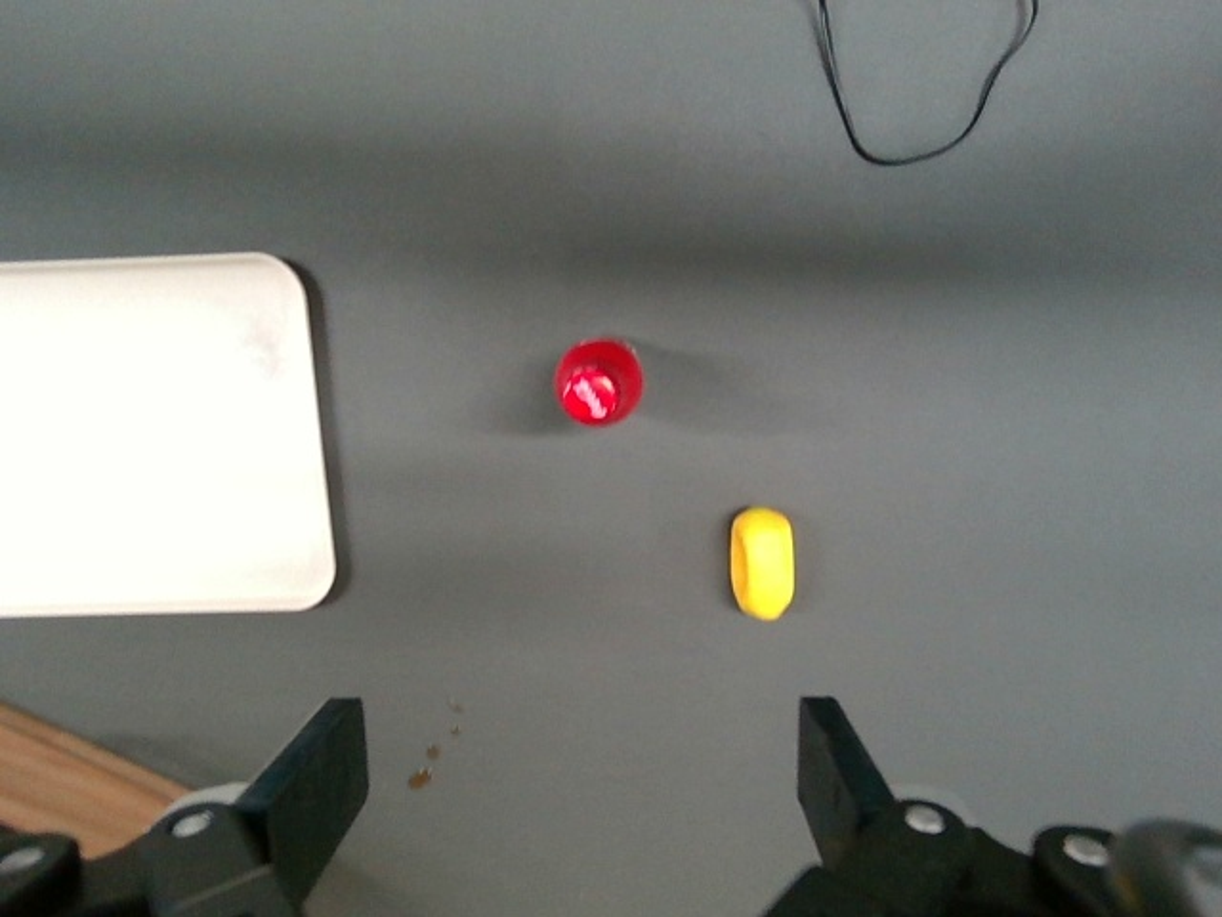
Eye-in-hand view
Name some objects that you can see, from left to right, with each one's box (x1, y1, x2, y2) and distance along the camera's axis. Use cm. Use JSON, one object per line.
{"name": "white rectangular tray", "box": [0, 254, 334, 617], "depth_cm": 54.9}
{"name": "red plastic cup", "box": [554, 338, 643, 426], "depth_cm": 35.4}
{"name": "yellow oval block", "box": [729, 506, 794, 621], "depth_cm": 51.3}

